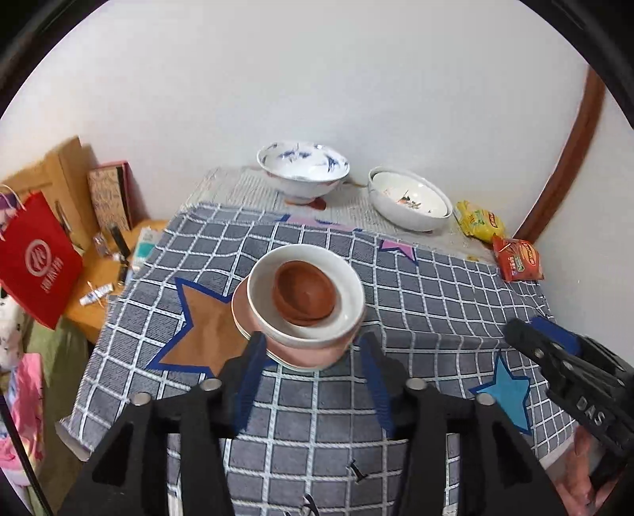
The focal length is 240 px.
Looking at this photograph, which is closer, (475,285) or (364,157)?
(475,285)

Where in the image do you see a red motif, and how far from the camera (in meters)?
[409,198], 0.535 meters

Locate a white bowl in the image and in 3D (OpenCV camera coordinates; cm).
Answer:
[348,314], at (3.8, 4.1, 25.9)

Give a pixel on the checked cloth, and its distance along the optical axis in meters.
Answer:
[436, 301], 0.366 meters

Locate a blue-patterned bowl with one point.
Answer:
(303, 174)

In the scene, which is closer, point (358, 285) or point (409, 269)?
point (358, 285)

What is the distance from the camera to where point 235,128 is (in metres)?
0.461

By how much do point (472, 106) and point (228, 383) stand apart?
2.174 feet

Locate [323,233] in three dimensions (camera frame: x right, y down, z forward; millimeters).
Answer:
(17, -68, 388)

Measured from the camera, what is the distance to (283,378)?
0.842 feet

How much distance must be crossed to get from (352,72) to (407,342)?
0.507 metres

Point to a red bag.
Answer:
[35, 266]

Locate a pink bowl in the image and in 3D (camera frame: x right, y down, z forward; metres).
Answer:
(305, 355), at (-0.008, 0.079, 0.234)

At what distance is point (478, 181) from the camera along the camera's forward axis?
0.525m

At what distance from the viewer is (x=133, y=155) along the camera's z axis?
1.553ft

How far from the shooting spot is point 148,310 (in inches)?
9.85

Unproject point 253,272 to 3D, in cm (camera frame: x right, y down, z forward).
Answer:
(-6.2, -0.4, 25.0)

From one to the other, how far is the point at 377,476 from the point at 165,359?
0.885ft

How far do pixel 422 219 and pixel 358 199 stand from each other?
16.1 centimetres

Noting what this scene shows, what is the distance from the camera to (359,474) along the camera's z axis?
192 millimetres

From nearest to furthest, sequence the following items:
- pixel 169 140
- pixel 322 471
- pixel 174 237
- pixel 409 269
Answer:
pixel 322 471 → pixel 174 237 → pixel 409 269 → pixel 169 140

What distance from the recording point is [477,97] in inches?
13.86

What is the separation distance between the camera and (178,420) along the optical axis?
0.199 feet
